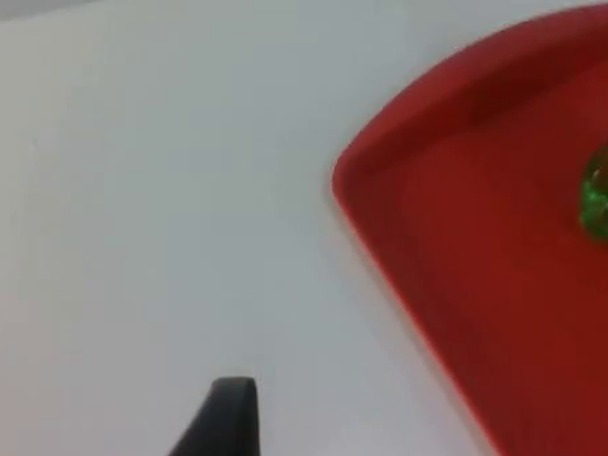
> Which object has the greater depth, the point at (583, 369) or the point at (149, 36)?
point at (149, 36)
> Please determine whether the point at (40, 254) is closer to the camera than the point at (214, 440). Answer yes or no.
no
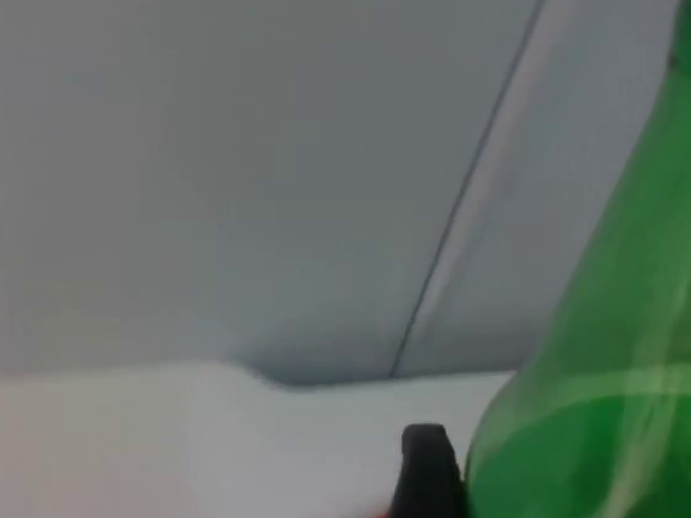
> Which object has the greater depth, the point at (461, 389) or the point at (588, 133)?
point at (461, 389)
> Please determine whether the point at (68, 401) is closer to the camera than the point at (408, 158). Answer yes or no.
no
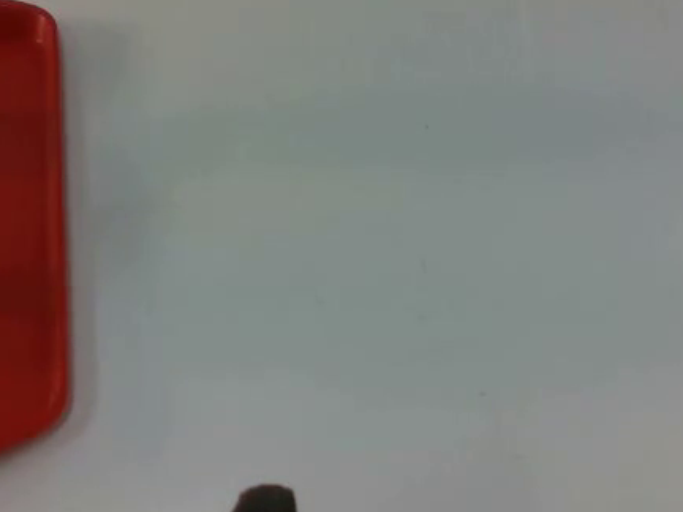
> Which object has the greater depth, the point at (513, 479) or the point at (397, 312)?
point at (397, 312)
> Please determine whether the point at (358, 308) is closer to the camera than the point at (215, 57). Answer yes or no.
yes
